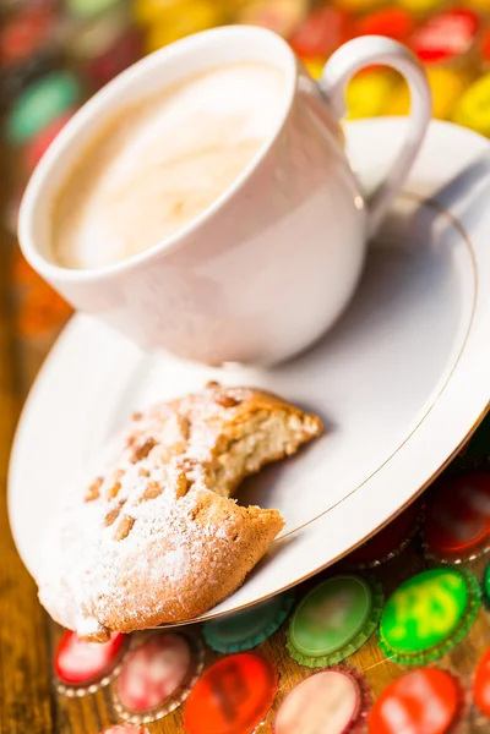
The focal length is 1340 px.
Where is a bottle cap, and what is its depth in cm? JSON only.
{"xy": [335, 620], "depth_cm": 32.8}
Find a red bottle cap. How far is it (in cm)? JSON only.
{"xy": [157, 677], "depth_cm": 34.8}
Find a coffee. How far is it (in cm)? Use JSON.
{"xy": [164, 163], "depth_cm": 40.3}
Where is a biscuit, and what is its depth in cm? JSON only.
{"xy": [170, 513], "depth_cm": 33.4}
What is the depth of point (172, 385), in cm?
41.3
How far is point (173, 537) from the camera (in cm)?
33.0
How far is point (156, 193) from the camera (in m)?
0.392
